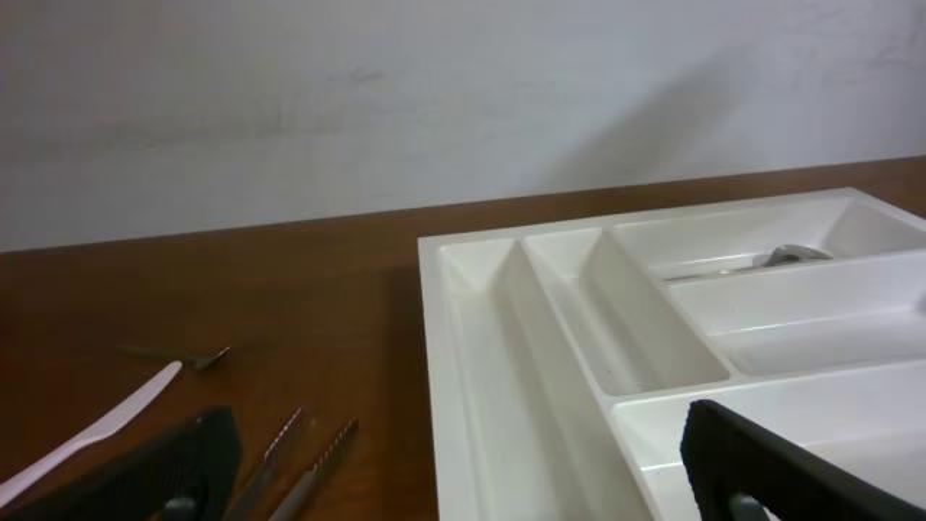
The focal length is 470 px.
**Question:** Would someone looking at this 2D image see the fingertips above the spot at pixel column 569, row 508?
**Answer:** Yes.

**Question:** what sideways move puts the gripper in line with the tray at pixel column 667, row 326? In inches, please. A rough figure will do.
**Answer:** Right: 6 in.

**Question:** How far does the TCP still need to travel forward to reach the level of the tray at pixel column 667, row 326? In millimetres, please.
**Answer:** 205 mm.

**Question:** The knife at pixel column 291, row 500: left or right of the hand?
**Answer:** Left.

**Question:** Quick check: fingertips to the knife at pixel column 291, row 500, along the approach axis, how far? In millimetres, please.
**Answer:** 110 mm.

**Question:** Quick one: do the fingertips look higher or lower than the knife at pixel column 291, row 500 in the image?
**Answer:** Higher.

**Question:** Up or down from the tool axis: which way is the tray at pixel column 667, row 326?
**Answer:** Down.

